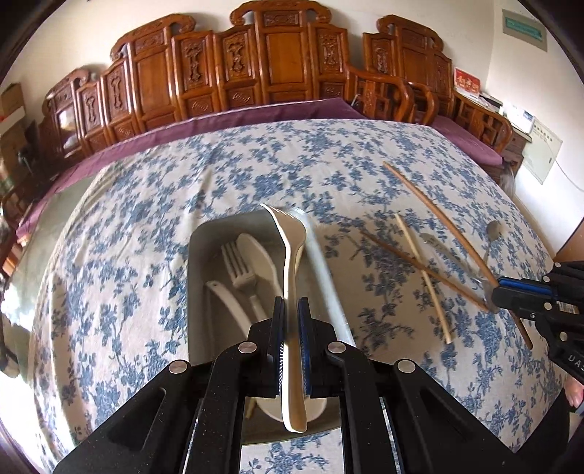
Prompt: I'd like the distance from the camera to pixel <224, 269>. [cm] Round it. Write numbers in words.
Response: twenty-five centimetres

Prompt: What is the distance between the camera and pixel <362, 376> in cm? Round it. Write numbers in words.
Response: six centimetres

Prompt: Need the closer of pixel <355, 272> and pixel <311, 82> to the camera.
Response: pixel <355, 272>

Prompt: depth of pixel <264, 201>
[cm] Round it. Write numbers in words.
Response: thirty-two centimetres

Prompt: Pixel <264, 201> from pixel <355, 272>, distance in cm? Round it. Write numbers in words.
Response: seventeen centimetres

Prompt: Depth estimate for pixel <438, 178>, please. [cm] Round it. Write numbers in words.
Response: thirty-seven centimetres

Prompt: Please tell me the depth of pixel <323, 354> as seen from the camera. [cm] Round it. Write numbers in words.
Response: eight centimetres

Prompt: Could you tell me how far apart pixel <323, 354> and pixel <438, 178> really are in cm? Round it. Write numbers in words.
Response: forty-five centimetres

